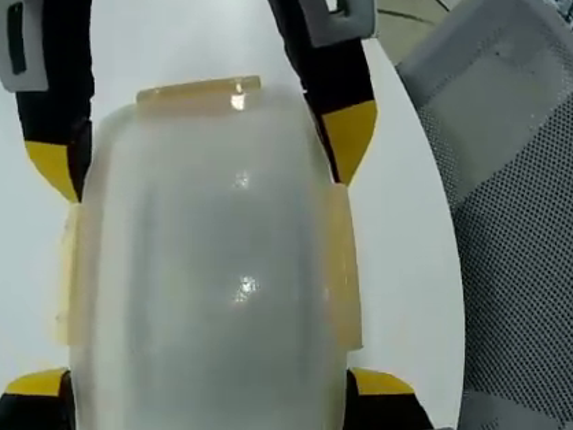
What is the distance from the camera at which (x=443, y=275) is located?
0.178 metres

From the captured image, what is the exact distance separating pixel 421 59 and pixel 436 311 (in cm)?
21.7

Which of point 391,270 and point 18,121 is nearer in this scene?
point 391,270

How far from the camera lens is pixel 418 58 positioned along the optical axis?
0.750ft

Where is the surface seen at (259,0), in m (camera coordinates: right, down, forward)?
(-0.015, -0.256, 0.277)

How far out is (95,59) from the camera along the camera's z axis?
0.233 m

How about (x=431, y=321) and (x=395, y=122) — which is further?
(x=395, y=122)

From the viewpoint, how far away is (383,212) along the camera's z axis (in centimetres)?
18.9

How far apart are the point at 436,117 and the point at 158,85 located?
0.254m

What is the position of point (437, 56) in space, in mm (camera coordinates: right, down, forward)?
(148, -144, 213)

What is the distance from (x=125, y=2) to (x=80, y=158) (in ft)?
1.206

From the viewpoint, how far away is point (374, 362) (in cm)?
15.5

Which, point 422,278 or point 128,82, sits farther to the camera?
point 128,82

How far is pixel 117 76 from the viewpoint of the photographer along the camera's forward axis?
22.2cm

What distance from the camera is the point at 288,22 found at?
7.1 cm

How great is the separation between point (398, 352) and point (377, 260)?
2.35 inches

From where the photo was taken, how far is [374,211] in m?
0.189
